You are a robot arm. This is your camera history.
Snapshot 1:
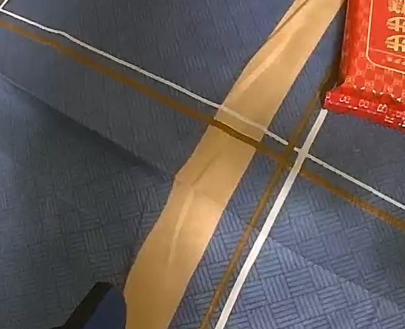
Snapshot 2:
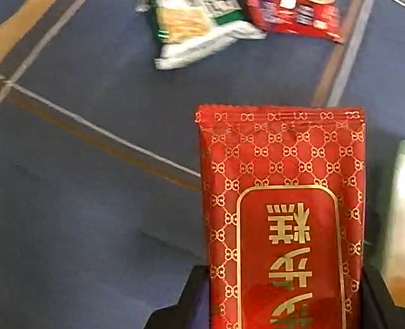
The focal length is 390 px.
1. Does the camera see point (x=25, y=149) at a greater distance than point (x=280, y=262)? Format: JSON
{"result": true}
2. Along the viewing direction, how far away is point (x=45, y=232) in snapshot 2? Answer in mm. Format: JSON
{"result_mm": 200}
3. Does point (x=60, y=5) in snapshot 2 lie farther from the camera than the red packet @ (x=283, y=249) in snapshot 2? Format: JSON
{"result": true}
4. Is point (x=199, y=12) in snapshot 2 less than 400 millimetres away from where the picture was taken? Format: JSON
{"result": true}
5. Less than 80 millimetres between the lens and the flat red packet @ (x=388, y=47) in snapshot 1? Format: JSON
{"result": false}
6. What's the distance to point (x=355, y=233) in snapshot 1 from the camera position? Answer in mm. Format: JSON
{"result_mm": 158}
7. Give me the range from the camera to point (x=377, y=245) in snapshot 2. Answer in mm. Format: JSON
{"result_mm": 195}
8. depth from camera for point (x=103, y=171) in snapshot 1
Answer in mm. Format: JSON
{"result_mm": 183}
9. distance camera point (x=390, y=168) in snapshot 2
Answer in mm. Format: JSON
{"result_mm": 208}
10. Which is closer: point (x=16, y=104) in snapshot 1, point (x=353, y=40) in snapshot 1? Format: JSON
{"result": "point (x=353, y=40) in snapshot 1"}
